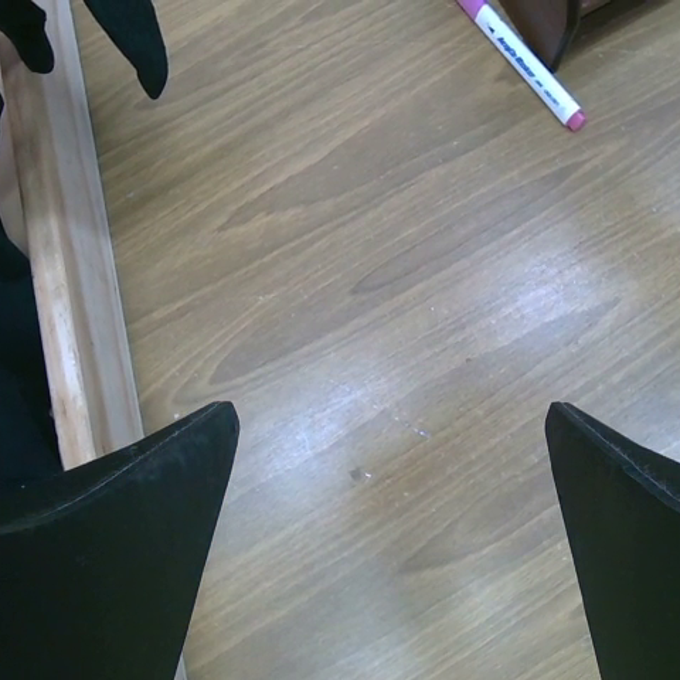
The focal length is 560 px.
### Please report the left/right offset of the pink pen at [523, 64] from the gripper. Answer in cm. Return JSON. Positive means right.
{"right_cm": 7.2}

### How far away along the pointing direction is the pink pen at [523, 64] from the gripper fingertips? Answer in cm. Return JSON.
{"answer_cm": 25.9}

